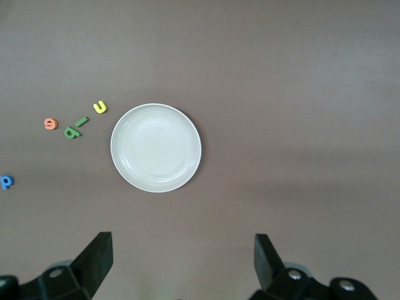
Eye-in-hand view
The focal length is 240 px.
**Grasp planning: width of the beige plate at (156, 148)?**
About 19.9 centimeters.

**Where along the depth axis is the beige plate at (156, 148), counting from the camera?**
About 54.6 centimeters.

